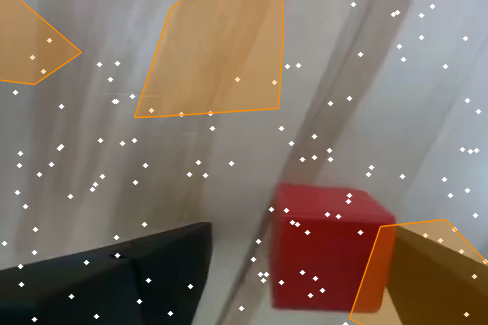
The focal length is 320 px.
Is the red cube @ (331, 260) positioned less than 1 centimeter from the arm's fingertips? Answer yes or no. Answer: no
